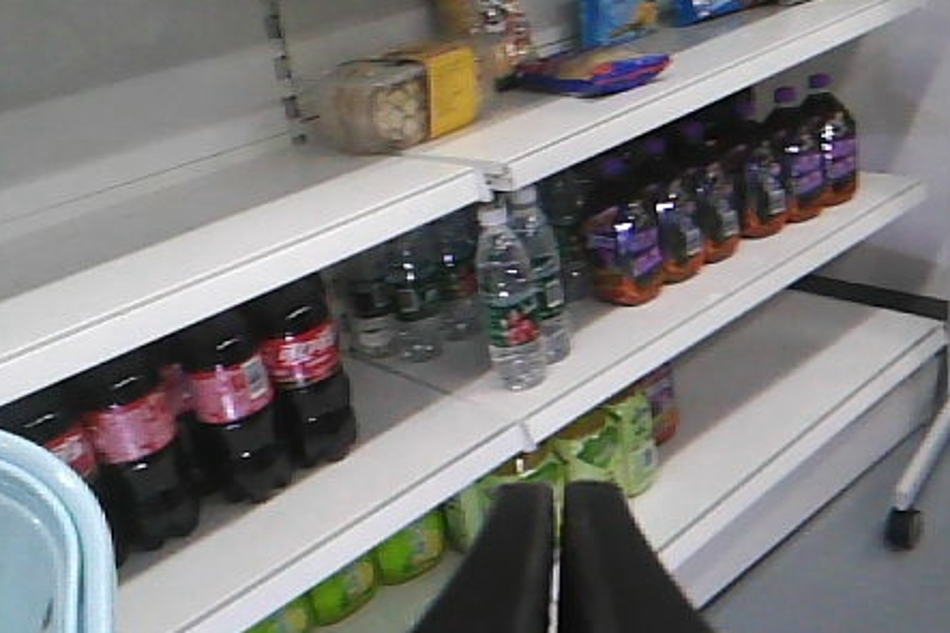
### What is the 3D position of the bottle relative to the camera, given as x, y, z in millimeters with axes x forward, y left, z up?
1084, 51, 31

